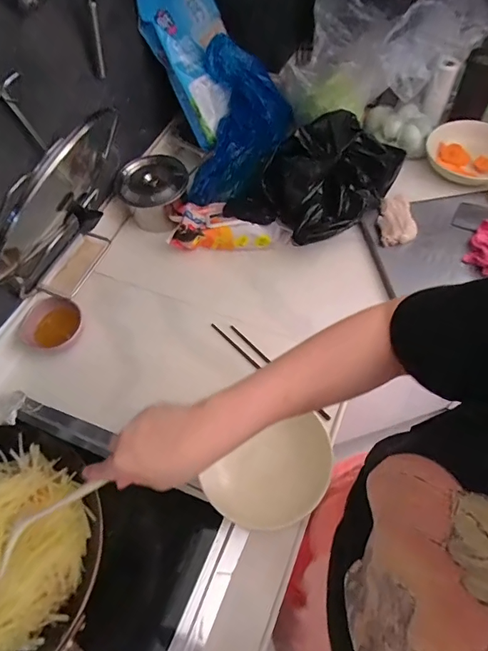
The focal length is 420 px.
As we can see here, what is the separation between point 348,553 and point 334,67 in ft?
3.08

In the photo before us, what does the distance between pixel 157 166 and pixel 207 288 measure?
29.8cm

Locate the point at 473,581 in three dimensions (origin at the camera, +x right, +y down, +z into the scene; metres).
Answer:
(0.128, 0.143, 0.232)

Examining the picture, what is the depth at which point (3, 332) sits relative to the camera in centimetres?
76.4

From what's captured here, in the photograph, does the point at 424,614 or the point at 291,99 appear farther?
the point at 291,99

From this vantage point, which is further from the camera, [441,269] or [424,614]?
[441,269]

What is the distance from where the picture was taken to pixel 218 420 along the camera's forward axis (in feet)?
1.28

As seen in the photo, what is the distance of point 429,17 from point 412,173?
0.28 meters

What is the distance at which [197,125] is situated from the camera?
94.5 centimetres

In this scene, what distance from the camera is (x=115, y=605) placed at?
2.138 ft

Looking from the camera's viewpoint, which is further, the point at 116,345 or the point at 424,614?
the point at 116,345

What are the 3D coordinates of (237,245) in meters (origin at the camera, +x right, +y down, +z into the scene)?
(-0.014, -0.164, 0.858)

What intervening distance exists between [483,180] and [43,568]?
105.4 centimetres

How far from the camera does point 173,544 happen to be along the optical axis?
0.72 metres

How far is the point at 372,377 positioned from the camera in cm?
41.5

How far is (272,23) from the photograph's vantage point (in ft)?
3.44

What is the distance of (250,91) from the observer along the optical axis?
942mm

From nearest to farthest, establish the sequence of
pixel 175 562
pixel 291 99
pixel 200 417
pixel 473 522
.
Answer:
1. pixel 473 522
2. pixel 200 417
3. pixel 175 562
4. pixel 291 99

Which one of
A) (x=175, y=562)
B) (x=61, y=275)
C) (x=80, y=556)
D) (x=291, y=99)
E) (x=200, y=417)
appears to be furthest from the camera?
(x=291, y=99)

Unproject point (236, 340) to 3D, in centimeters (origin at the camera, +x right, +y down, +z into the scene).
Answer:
(-1.4, 2.7, 77.5)

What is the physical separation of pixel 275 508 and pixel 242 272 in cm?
44.5

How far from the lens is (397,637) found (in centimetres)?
26.7

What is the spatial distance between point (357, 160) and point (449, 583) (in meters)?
0.77
